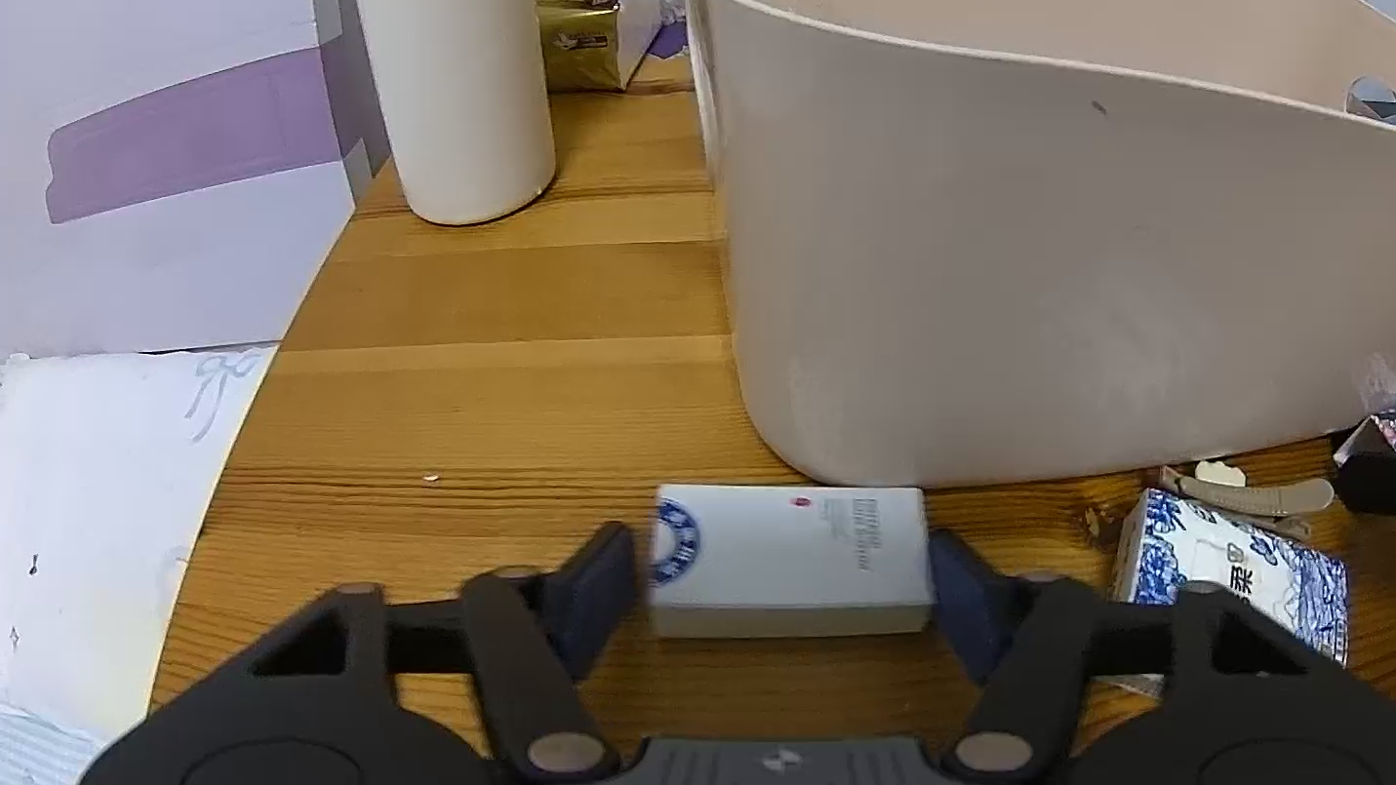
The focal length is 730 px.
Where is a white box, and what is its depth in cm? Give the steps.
Pixel: (744, 559)
Endpoints: (789, 487), (789, 635)
Size in pixels = 635 - 487 = 148 px
Actual size ≈ 3.1 cm
Distance from the camera = focal length × actual size / size in pixels = 730 × 3.1 / 148 = 15.3 cm
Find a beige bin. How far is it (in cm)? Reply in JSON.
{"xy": [1059, 203], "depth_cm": 10.2}
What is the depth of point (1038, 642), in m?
0.080
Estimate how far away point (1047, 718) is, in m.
0.065
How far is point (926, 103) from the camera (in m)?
0.091
